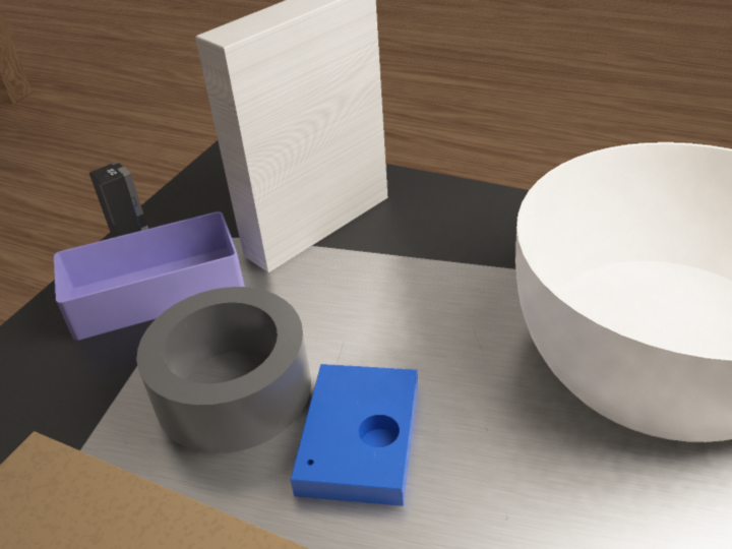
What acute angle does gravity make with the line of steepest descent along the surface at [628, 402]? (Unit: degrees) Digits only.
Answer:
12
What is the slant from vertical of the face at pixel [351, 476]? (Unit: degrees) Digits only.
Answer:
90
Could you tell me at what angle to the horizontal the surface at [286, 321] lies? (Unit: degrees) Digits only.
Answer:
0
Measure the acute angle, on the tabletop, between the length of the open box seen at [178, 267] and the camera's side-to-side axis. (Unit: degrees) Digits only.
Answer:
20
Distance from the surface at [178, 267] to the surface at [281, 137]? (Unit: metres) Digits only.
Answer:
0.152
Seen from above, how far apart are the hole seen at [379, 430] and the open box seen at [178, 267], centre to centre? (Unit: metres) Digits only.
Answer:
0.247
